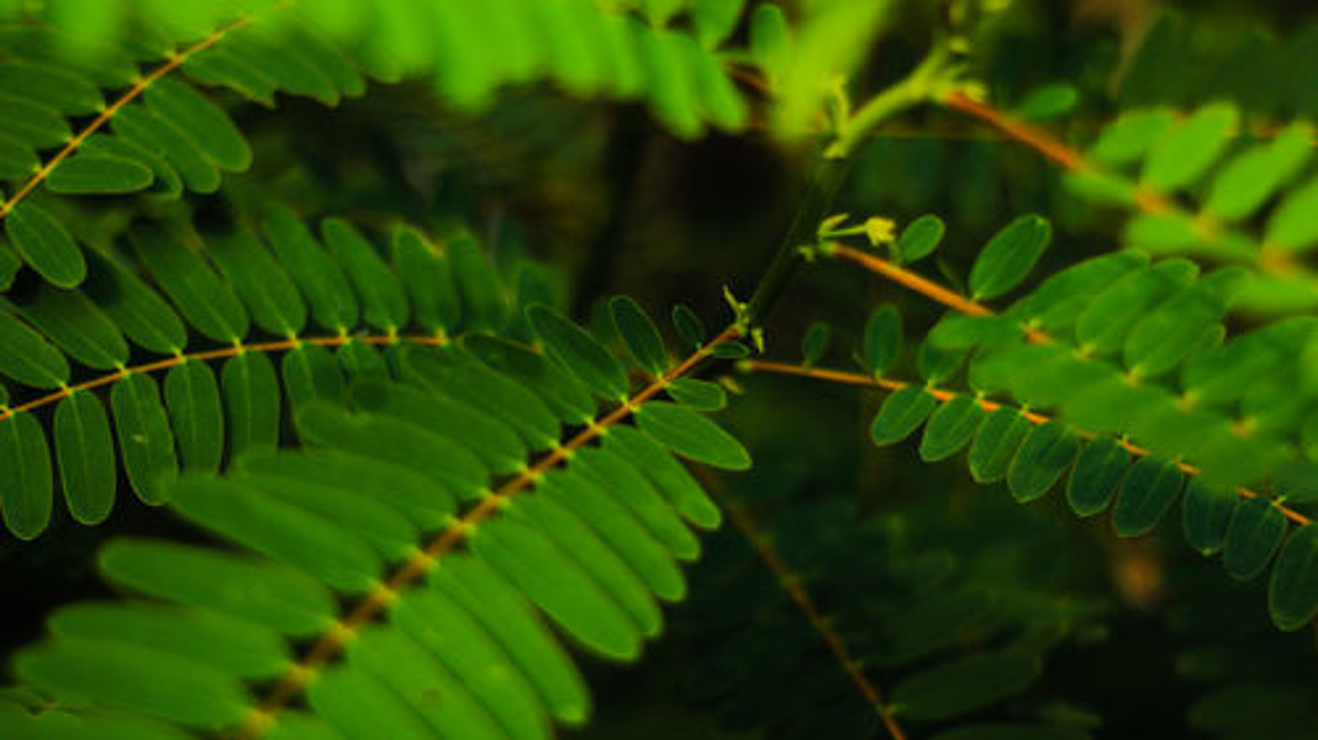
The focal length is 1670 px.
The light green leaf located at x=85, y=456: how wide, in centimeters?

0.6 cm.

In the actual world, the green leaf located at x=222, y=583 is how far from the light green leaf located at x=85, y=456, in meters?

0.045 m.

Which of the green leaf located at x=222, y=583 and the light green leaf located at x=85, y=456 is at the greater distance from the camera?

The light green leaf.

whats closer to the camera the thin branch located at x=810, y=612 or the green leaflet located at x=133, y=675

The green leaflet.

